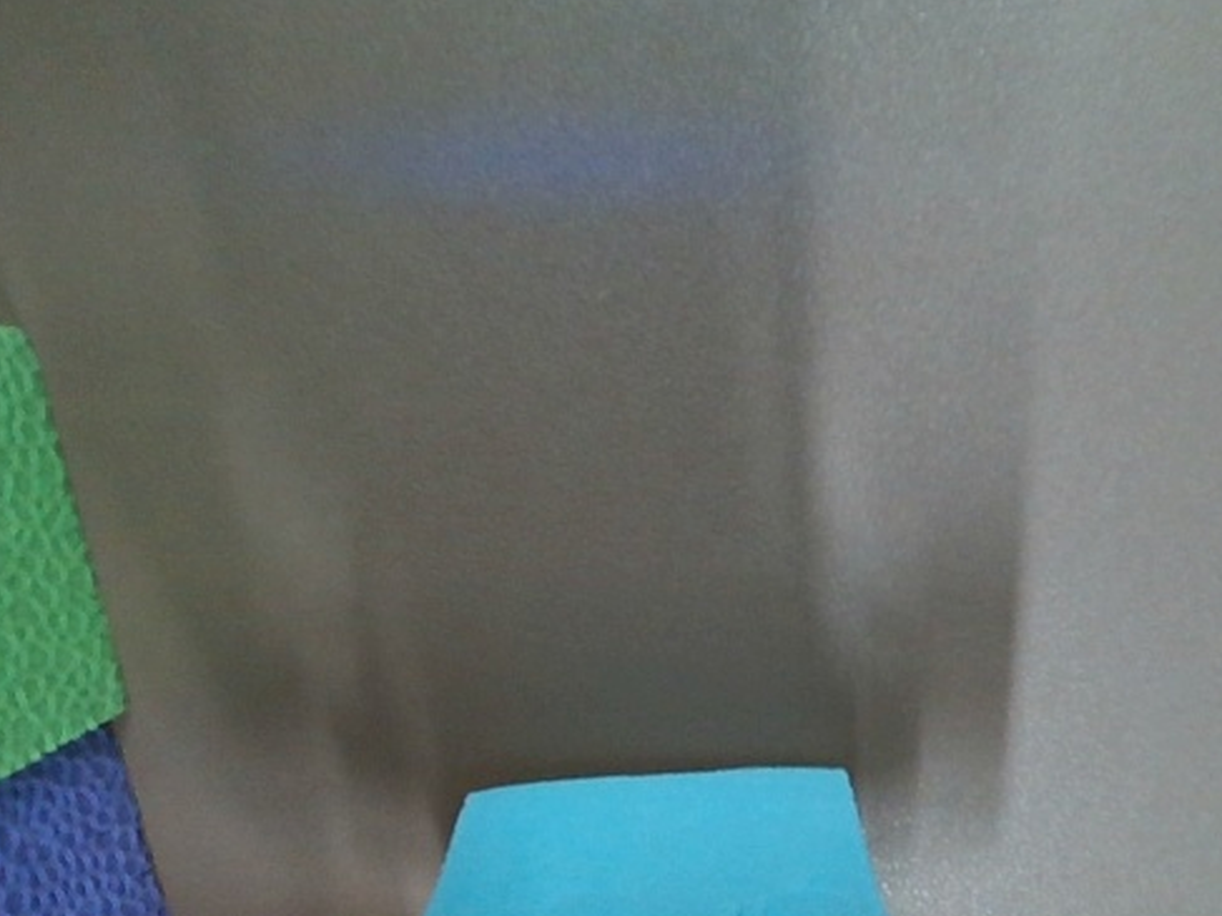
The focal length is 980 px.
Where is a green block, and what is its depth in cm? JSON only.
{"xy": [21, 673], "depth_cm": 13.8}
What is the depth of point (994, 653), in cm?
15.5
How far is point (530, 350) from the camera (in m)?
0.145
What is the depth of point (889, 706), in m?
0.158
